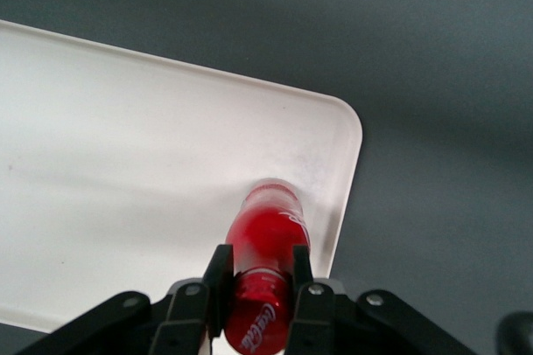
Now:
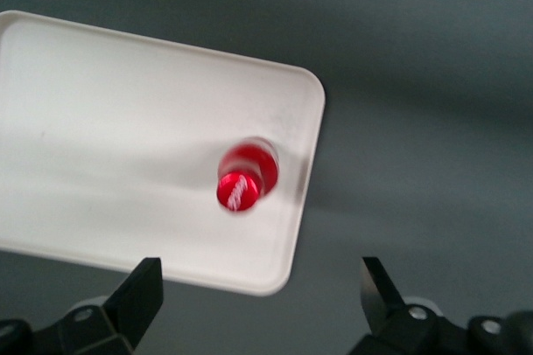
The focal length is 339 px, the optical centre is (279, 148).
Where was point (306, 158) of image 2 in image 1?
[336, 211]
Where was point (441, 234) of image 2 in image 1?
[504, 312]
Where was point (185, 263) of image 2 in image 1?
hidden
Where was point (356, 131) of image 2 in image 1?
[399, 177]
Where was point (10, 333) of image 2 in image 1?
on the gripper
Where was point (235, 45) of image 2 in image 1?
[252, 65]
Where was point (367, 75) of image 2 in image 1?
[414, 108]
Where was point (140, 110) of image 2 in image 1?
[131, 142]
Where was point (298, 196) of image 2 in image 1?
[323, 256]
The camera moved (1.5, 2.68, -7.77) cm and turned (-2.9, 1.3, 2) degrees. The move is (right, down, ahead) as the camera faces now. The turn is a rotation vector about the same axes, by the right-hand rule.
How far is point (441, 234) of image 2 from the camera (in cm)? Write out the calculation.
Match in image 1: (504, 312)
Lens distortion: small
Without the rotation = (504, 312) rotated by (2.9, -1.3, -2) degrees = (493, 282)
Disparity in x = 493 − 441 = 52 px
Pixels from centre = 493 − 279 = 214 px
Depth = (focal length × move right − pixels from centre × move ahead) ÷ disparity = (339 × 1.5 − 214 × (-7.77)) ÷ 52 = (508.5 − (-1662.78)) ÷ 52 = 2171.28 ÷ 52 = 41.8 cm
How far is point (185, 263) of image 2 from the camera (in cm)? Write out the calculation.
Match in image 1: hidden, so can't triangulate
Depth by eye ≈ 39.8 cm
